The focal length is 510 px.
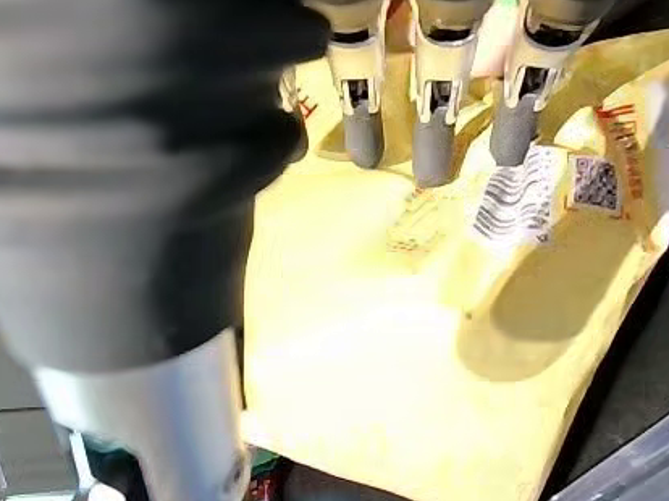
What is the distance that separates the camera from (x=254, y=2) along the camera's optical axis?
52 millimetres

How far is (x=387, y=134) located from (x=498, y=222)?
5.5 cm

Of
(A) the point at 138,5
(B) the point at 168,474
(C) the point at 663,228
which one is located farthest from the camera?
(C) the point at 663,228

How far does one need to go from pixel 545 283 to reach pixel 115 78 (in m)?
0.137

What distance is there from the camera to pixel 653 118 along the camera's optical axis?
0.439 feet

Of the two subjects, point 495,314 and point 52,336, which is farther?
point 495,314

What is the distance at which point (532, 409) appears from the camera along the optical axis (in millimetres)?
158

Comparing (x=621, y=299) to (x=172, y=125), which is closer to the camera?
(x=172, y=125)

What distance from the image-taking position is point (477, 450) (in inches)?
6.66

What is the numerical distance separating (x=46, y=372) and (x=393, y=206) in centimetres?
14.1

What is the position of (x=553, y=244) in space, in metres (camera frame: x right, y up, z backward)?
(0.067, 0.002, -0.152)

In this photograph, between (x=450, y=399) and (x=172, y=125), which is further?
(x=450, y=399)

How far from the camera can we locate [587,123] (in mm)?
147

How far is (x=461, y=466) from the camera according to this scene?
17.3 centimetres

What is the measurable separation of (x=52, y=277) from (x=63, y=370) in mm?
16

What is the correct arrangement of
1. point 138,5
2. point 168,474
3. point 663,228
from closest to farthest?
point 138,5 < point 168,474 < point 663,228

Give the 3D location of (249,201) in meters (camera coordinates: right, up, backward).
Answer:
(-0.011, 0.006, -0.066)

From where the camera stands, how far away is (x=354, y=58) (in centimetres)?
14.4

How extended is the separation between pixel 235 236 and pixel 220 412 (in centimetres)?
3.0

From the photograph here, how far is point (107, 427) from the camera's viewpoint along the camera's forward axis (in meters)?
0.073

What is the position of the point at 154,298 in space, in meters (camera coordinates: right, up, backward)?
(-0.022, -0.006, -0.063)

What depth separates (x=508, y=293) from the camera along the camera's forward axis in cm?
16.0
